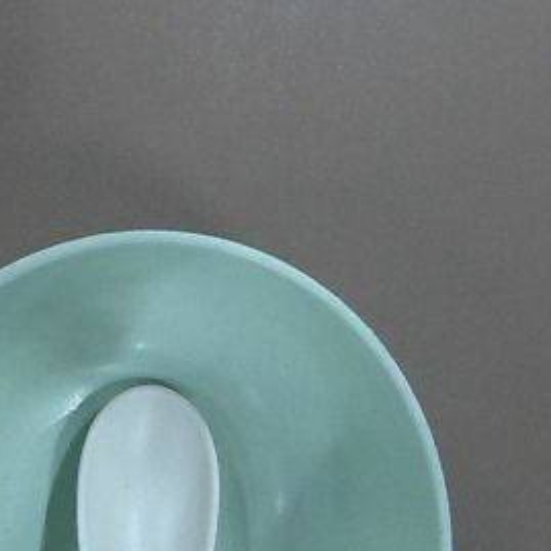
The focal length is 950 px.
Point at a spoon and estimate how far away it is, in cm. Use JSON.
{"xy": [146, 496], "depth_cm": 23.7}
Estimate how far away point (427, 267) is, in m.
0.284
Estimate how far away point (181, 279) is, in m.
0.215
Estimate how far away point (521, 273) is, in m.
0.292
